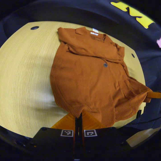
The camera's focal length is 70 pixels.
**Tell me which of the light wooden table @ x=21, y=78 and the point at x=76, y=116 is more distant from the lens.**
The light wooden table @ x=21, y=78.

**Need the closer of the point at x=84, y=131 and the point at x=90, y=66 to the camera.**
The point at x=84, y=131.

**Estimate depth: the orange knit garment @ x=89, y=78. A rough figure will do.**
28 cm.

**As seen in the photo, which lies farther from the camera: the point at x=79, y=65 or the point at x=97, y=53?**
The point at x=97, y=53.

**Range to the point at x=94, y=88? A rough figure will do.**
27 cm.

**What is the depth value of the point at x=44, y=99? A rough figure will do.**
21 cm.

